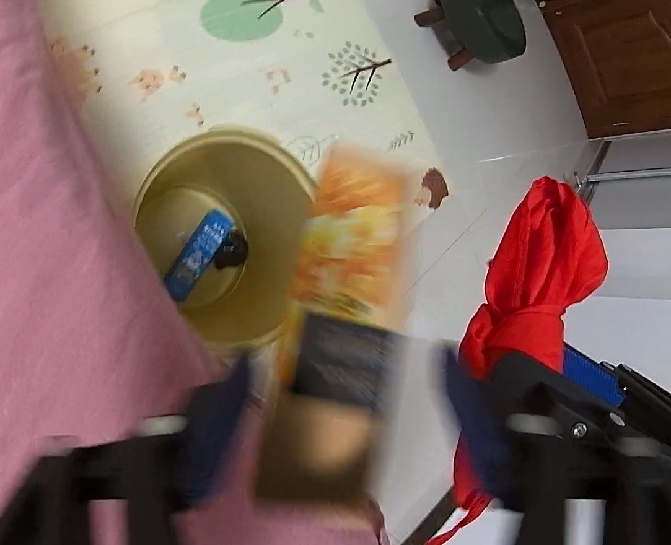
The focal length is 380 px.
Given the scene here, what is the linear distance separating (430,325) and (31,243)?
1.021 meters

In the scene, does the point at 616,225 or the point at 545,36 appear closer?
the point at 616,225

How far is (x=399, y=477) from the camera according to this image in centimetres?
103.8

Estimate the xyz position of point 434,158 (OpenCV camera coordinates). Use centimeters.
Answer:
(27.9, -32.1, 102.5)

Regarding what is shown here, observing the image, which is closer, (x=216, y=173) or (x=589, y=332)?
(x=216, y=173)

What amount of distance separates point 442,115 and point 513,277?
3.471ft

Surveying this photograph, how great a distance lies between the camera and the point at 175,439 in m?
0.075

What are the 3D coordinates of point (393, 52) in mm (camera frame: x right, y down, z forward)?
(161, -617, 940)

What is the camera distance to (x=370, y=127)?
892mm

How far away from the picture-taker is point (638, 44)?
1.261m

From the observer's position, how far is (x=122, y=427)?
0.535 ft

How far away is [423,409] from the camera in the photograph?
1.066 meters

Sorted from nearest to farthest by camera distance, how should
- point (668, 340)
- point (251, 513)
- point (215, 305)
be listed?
point (251, 513)
point (215, 305)
point (668, 340)

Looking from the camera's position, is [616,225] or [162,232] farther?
[616,225]

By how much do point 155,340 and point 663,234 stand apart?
56.42 inches

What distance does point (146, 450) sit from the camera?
0.069m

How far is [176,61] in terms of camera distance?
617mm

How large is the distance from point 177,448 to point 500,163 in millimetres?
1394

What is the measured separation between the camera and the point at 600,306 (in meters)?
1.149

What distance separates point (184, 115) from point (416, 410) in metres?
0.962

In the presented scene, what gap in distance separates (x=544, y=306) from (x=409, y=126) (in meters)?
0.929

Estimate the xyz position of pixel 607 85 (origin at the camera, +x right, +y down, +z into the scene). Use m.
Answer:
(1.533, -1.046, 1.554)

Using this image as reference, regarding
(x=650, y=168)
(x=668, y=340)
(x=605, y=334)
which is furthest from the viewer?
(x=650, y=168)
